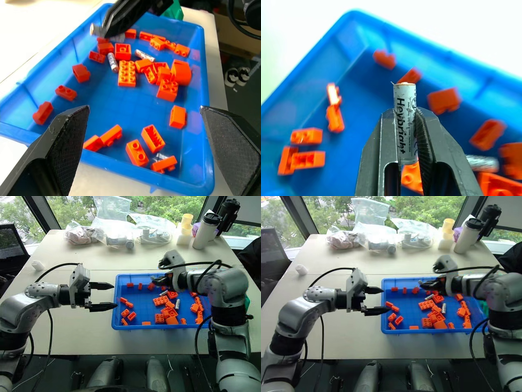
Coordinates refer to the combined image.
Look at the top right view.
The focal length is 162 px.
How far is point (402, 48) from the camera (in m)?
0.185
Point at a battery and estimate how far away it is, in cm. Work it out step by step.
Position in the image: (405, 122)
Opposite edges: (404, 82), (406, 164)
Apparent span = sqrt((406 - 404)^2 + (164 - 82)^2) = 82 px
Actual span: about 4.7 cm
Depth = focal length * actual span / apparent span = 162 * 4.7 / 82 = 9.3 cm
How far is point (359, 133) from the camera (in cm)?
19.9
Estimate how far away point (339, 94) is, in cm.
22.7
